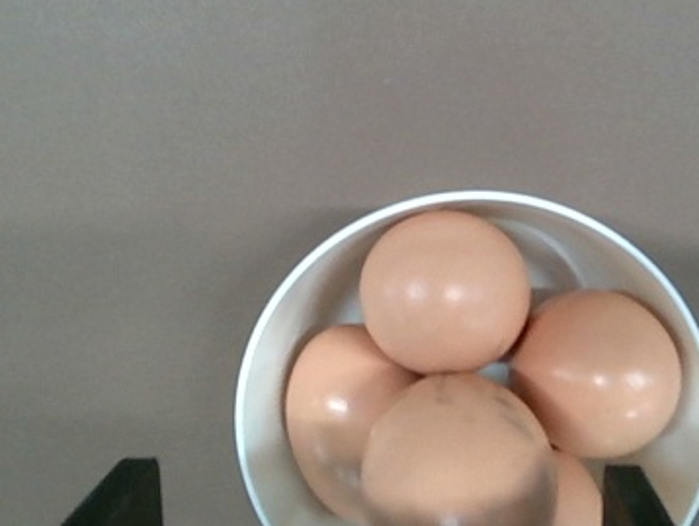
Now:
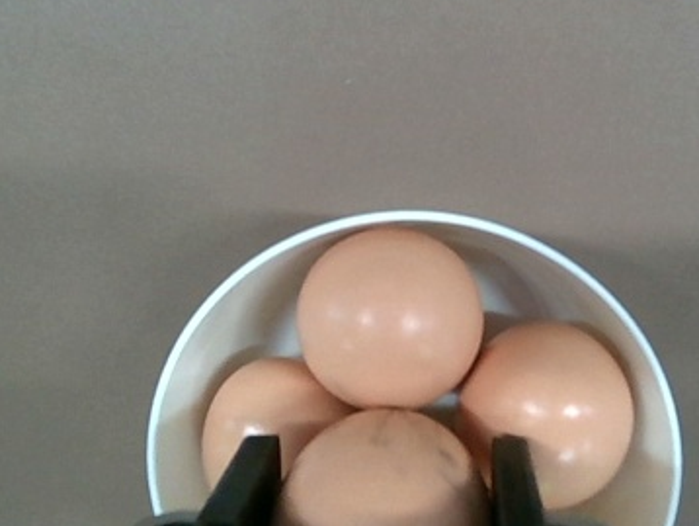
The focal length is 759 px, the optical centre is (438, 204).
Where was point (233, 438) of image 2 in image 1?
[314, 410]
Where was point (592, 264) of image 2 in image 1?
[620, 233]
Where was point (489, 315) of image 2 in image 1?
[534, 287]
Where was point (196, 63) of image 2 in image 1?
[248, 74]
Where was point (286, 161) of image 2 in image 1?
[335, 157]
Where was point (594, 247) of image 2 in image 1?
[621, 217]
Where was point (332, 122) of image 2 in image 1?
[375, 119]
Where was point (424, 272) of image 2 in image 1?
[475, 241]
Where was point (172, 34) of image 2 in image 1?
[226, 49]
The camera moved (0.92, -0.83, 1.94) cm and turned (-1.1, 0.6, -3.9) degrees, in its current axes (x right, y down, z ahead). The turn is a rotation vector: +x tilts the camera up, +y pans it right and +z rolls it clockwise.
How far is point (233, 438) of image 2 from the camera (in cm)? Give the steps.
Match in image 1: (314, 410)
Lens distortion: small
Corrected for the turn = (314, 410) rotated by (1.1, -0.6, 3.9) degrees = (293, 386)
Shift in x = 293 − 233 = 60 px
Pixels from centre = 293 − 438 = -145 px
Depth = (focal length × move right − pixels from centre × move ahead) ÷ shift = (759 × 0.92 − (-145) × 1.94) ÷ 60 = (698.28 − (-281.3)) ÷ 60 = 979.58 ÷ 60 = 16.3 cm
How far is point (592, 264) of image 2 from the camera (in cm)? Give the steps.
Match in image 1: (620, 233)
Lens distortion: small
Corrected for the turn = (620, 233) rotated by (1.1, -0.6, 3.9) degrees = (610, 230)
Shift in y = 230 − 264 = -34 px
Pixels from centre = 230 − 204 = 26 px
Depth = (focal length × move down − pixels from centre × move ahead) ÷ shift = (759 × (-0.83) − 26 × 1.94) ÷ (-34) = (-629.97 − 50.44) ÷ (-34) = -680.41 ÷ (-34) = 20.0 cm
